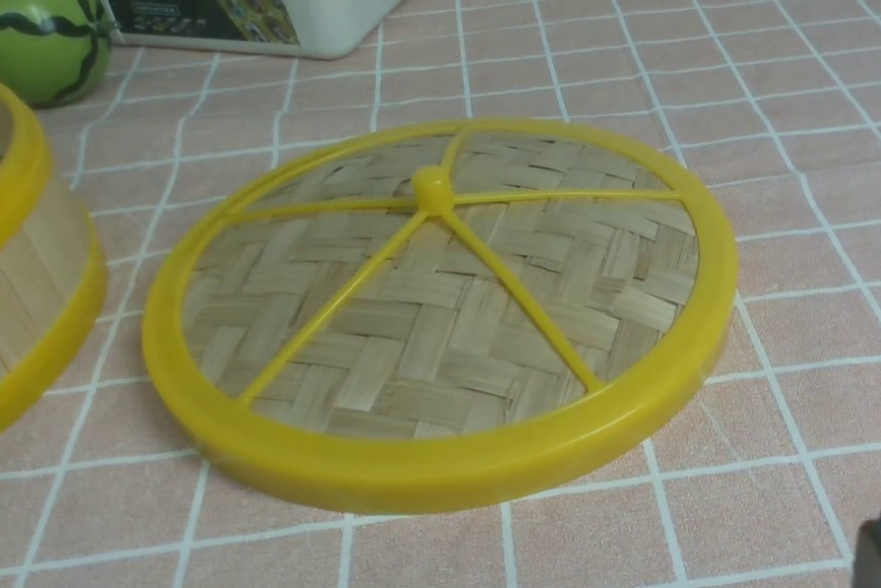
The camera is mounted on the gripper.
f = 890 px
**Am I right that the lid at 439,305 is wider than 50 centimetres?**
No

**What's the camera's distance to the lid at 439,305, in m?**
0.318 metres

